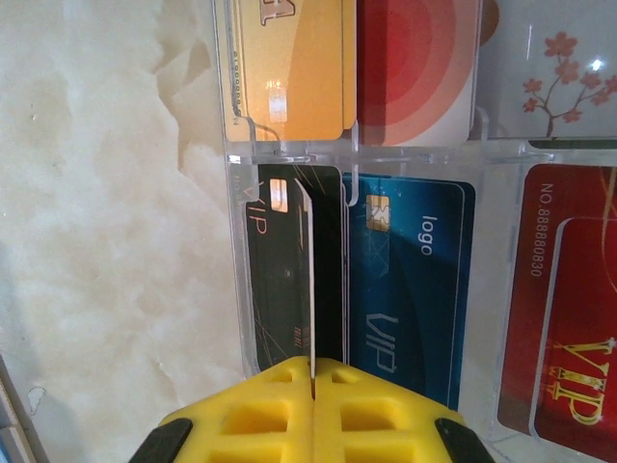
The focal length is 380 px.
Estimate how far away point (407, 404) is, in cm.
6.8
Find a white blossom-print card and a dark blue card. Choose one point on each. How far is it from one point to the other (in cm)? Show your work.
White blossom-print card: at (547, 71), depth ≈ 9.3 cm
Dark blue card: at (410, 224), depth ≈ 11.0 cm
Offset across the image ≈ 4.8 cm
Depth offset = 11.0 − 9.3 = 1.7 cm
Straight-line distance = √(offset across the image² + depth offset²) = √(4.8² + 1.7²) = 5.1 cm
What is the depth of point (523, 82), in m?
0.096
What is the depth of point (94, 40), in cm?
12.5
